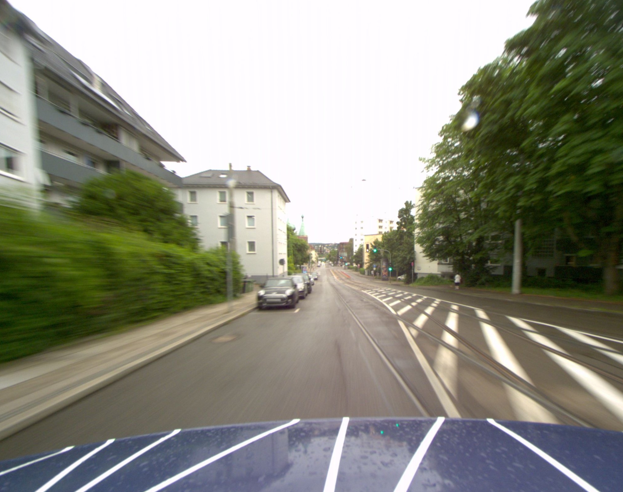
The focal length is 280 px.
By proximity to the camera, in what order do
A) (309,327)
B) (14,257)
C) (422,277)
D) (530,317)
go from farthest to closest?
(422,277) > (530,317) > (309,327) > (14,257)

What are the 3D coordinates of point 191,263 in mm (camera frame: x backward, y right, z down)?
(-11798, -4630, 756)

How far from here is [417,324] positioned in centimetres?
842

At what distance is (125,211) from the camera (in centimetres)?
1531

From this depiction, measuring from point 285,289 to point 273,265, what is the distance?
25179 millimetres

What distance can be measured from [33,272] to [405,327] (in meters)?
8.40

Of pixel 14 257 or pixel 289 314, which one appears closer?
pixel 14 257

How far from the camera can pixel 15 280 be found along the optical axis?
17.4 feet

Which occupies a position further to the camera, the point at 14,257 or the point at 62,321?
the point at 62,321

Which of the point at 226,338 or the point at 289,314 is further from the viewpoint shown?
the point at 289,314

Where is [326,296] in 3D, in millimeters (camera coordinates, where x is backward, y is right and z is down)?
(-20211, 1211, 3682)

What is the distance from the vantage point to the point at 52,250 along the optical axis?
615 centimetres

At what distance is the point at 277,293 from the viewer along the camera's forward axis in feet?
40.4

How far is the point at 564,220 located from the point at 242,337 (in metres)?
20.2

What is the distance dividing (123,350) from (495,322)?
1025 centimetres

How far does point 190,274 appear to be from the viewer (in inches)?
477

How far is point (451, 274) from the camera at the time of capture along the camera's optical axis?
118ft

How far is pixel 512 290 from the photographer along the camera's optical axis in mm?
19818

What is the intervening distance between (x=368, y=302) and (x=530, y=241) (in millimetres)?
13835

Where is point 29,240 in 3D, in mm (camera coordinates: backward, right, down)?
(-5669, -4870, -43)

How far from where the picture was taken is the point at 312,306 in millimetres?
14378

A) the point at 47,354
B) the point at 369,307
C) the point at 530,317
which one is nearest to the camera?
the point at 47,354

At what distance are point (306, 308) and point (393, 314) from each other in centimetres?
446
